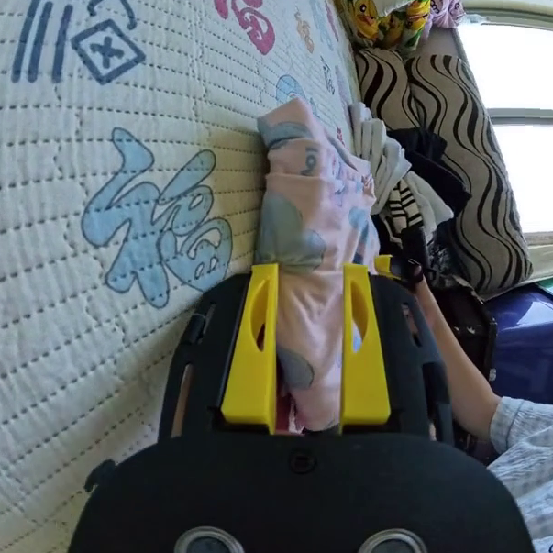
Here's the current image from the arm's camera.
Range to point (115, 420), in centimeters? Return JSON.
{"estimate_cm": 9.2}

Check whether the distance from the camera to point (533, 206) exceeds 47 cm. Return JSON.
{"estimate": true}

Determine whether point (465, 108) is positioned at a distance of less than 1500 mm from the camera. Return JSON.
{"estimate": true}

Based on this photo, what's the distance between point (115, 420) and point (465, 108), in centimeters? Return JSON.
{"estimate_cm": 129.9}

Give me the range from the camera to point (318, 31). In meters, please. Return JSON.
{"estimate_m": 0.350}

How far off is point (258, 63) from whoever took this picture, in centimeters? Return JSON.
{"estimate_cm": 18.2}

